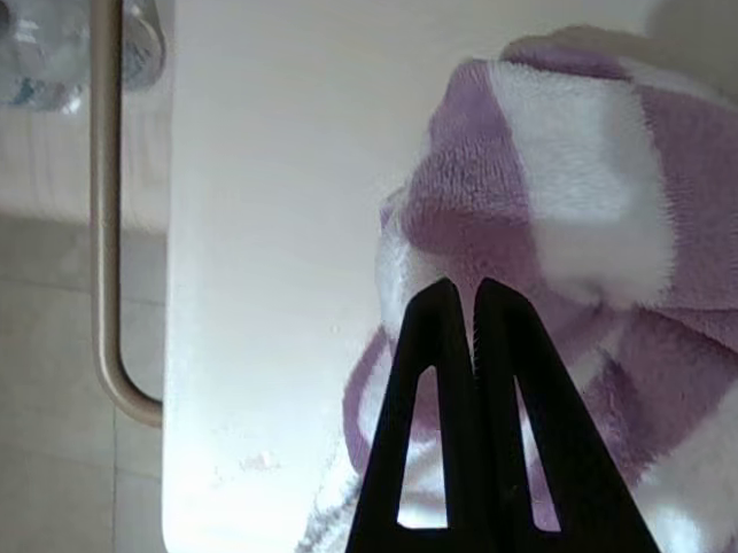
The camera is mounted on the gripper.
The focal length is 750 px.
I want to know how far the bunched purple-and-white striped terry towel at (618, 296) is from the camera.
15.8 cm
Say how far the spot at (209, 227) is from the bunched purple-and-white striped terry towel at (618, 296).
17.3 cm
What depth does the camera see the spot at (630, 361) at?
15.7 cm
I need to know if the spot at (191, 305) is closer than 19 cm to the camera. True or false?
false
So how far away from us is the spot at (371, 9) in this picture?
25.7 cm
